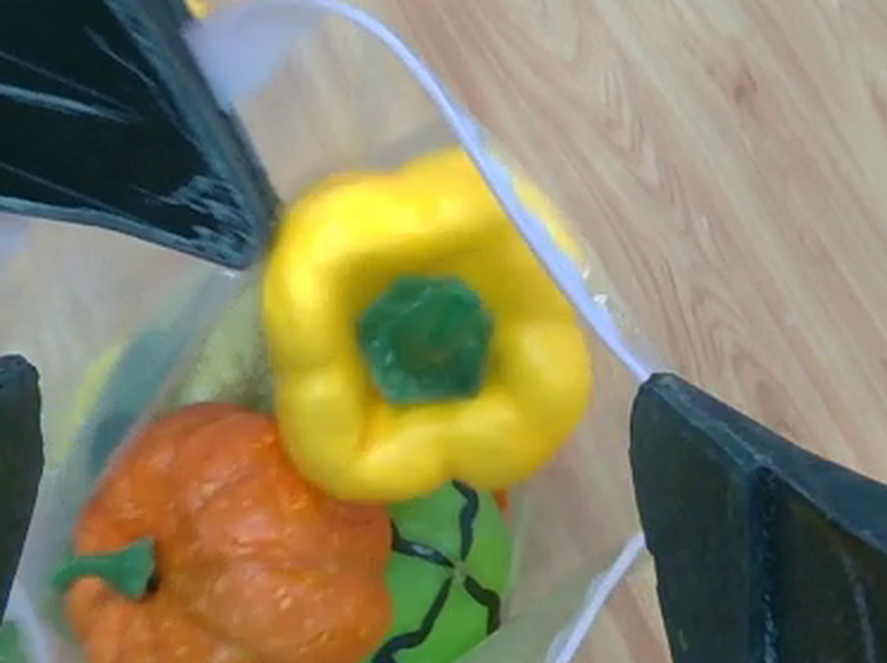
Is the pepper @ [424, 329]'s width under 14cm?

yes

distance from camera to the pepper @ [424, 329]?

About 19.9cm from the camera.

